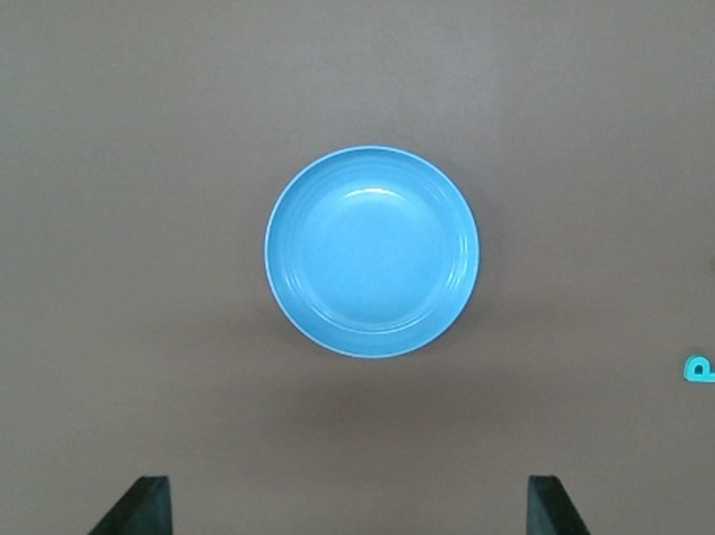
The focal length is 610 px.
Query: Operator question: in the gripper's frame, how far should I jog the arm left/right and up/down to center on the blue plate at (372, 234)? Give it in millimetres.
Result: 6 millimetres to the left; 51 millimetres up
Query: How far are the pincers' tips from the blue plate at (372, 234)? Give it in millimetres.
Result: 417 millimetres
